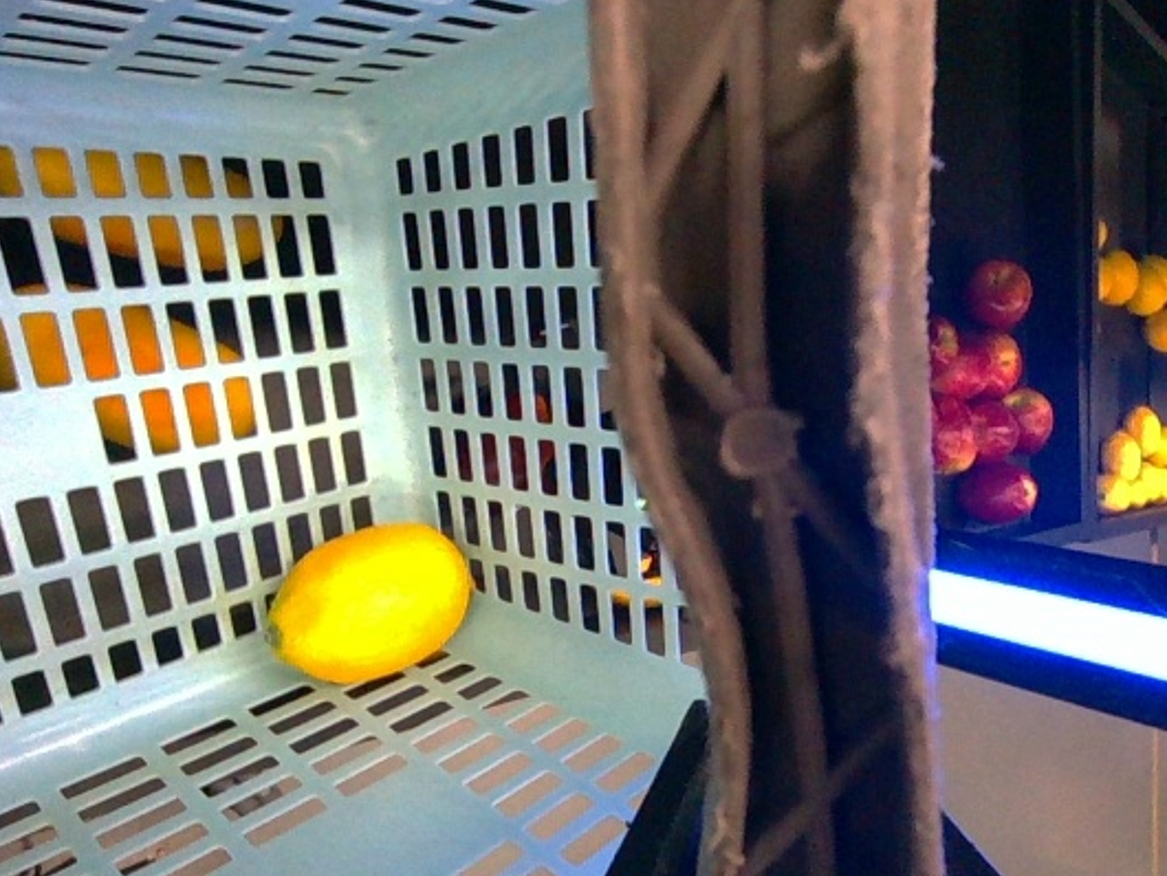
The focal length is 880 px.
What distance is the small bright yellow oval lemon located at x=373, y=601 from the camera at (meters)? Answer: 0.326 m
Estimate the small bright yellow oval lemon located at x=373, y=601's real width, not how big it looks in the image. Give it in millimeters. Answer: 76 mm
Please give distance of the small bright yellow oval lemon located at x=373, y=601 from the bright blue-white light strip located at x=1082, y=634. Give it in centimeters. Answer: 25.0 cm
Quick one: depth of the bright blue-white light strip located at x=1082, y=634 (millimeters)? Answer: 289 mm
